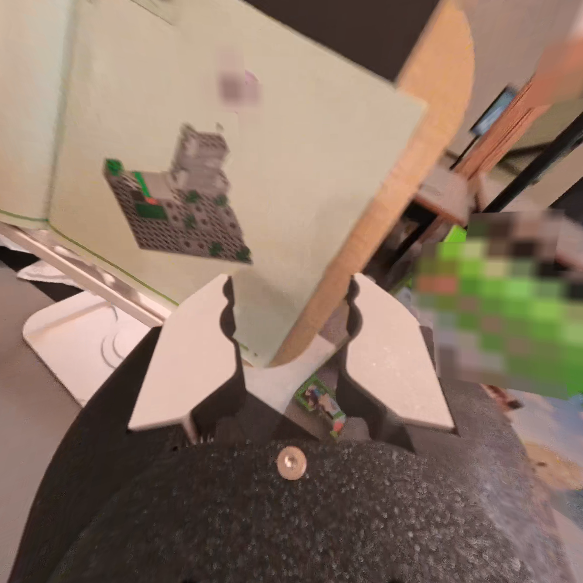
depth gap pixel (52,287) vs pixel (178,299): 15.9 cm
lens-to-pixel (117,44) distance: 13.1 cm
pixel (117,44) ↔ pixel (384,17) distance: 13.7 cm
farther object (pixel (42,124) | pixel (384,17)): pixel (42,124)
